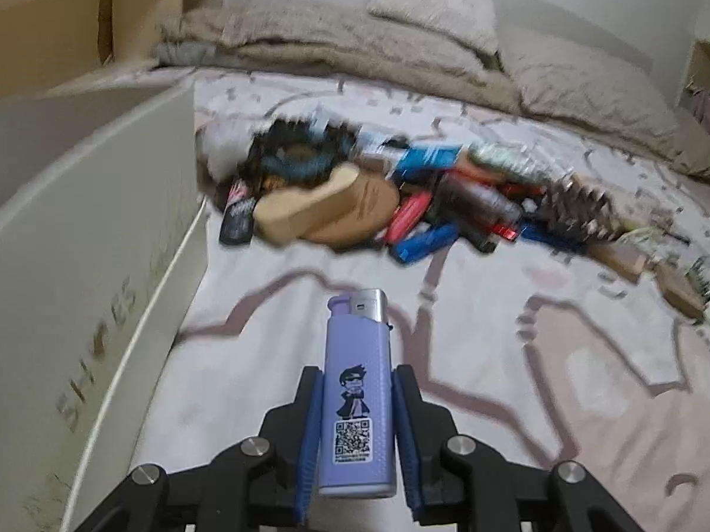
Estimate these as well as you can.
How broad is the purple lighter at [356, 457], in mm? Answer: 21 mm
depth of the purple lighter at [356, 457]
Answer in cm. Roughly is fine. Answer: 10 cm
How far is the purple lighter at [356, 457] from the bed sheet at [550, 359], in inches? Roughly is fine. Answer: 7 in
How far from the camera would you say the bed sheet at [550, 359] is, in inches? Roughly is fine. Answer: 8 in
